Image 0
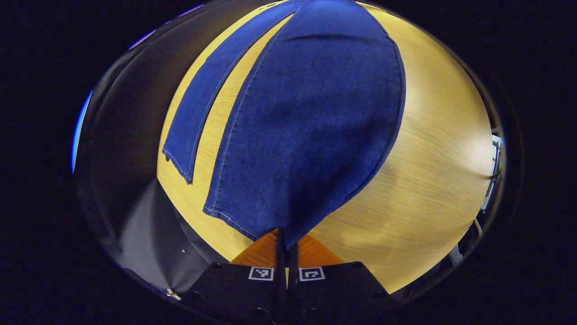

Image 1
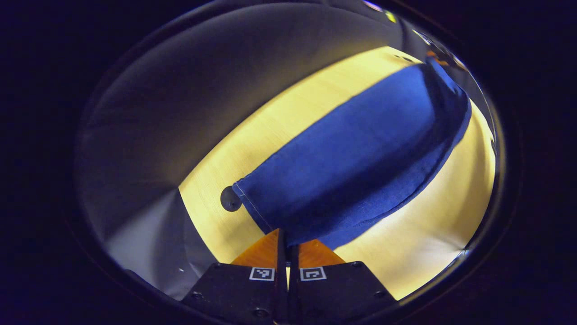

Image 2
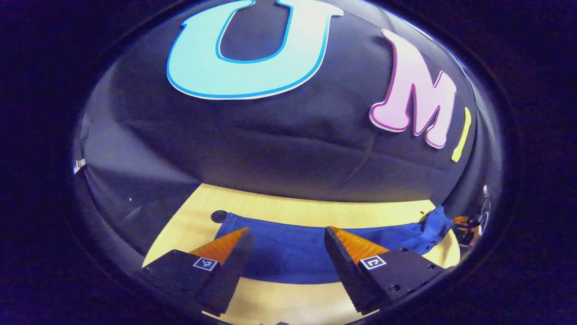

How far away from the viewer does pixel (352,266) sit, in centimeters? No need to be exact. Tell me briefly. Estimated at 7 cm.
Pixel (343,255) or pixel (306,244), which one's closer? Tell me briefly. The closer one is pixel (343,255).
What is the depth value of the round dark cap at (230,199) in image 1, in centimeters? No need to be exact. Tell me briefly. About 24 cm.
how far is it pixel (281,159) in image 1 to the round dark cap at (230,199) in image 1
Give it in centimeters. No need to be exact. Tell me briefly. Roughly 12 cm.
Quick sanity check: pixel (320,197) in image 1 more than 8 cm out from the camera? Yes.
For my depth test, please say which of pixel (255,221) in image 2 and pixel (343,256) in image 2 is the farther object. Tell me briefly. Pixel (255,221) in image 2 is further.
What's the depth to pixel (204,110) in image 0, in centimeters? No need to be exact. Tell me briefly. Roughly 21 cm from the viewpoint.
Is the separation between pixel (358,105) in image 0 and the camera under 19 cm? Yes.
